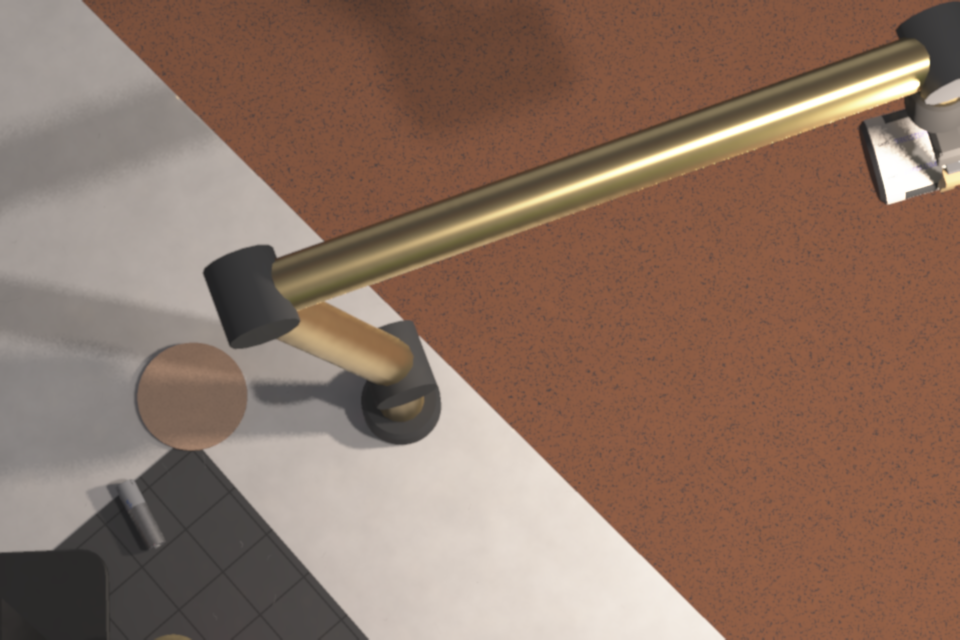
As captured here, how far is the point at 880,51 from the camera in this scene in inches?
93.22

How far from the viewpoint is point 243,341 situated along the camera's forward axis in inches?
90.82

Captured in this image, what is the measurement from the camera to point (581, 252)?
382.2 cm

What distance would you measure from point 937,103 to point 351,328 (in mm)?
493

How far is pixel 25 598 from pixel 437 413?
0.407m

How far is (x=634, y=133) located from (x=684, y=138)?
0.125 feet

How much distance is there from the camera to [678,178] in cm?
384.2

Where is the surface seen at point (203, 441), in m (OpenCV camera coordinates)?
(-0.252, 0.111, 2.869)

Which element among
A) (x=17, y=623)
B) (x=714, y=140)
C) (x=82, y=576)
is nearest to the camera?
(x=714, y=140)

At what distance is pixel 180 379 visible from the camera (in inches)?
113.47

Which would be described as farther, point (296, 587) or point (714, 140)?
point (296, 587)

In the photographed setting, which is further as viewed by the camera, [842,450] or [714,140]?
[842,450]

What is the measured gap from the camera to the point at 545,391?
378.3 centimetres

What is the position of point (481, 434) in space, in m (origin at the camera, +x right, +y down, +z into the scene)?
(0.001, 0.105, 2.874)

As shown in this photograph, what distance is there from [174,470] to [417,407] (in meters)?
0.236

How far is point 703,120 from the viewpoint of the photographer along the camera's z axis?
2345mm

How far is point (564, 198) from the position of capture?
7.636 ft
